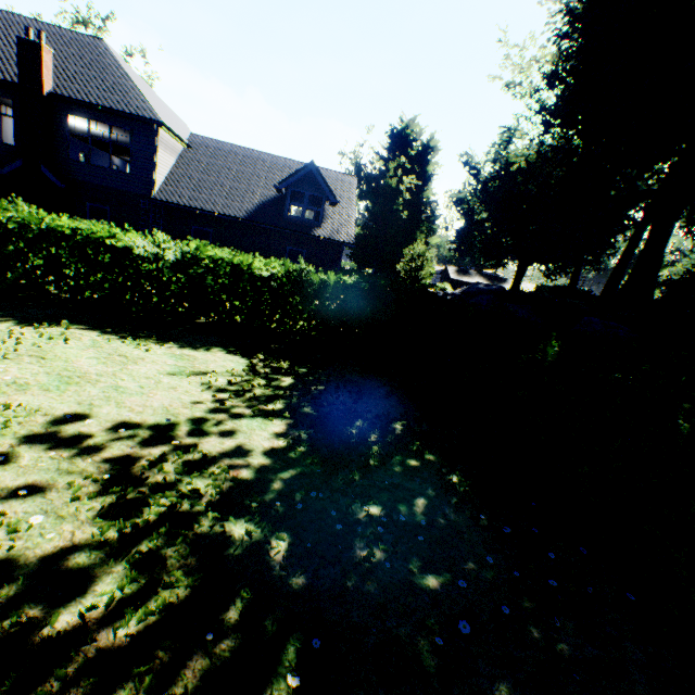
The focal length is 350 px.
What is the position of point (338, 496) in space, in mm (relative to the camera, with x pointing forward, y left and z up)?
(4516, 120, -1940)

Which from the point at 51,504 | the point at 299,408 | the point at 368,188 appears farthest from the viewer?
the point at 368,188

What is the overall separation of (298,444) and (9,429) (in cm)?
378

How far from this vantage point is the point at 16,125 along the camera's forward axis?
53.0 ft

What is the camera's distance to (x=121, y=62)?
19.3 metres

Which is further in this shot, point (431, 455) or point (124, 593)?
point (431, 455)

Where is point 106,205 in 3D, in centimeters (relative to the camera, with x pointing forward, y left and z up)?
(1755, 1215, 716)

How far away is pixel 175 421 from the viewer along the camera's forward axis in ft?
17.6

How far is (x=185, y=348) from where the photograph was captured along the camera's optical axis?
8.48 metres

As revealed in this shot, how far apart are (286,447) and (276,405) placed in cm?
141

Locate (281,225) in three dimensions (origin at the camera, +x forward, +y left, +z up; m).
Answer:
(18.72, 3.54, 6.58)

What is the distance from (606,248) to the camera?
174ft

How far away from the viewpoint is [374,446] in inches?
229

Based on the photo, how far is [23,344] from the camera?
22.6 feet

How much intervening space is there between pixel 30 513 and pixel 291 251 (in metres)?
17.6

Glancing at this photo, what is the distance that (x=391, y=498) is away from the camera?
15.4ft

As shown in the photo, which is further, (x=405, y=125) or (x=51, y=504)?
(x=405, y=125)

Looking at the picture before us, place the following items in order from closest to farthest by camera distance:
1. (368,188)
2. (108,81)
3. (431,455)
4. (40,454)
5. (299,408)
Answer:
(40,454), (431,455), (299,408), (108,81), (368,188)

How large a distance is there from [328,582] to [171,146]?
869 inches

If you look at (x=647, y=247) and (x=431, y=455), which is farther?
(x=647, y=247)

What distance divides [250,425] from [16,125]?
20807 millimetres

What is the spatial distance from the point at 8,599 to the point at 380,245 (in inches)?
2068

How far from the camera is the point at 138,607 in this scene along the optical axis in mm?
2771
